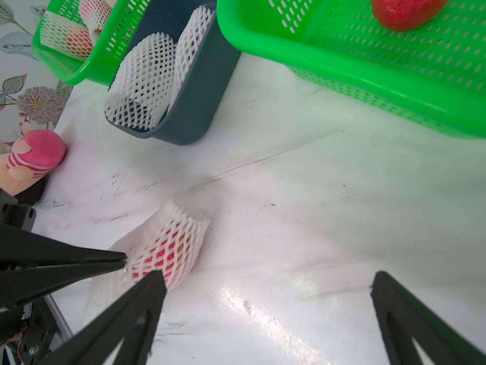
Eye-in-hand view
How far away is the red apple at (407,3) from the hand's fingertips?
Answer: Approximately 207mm
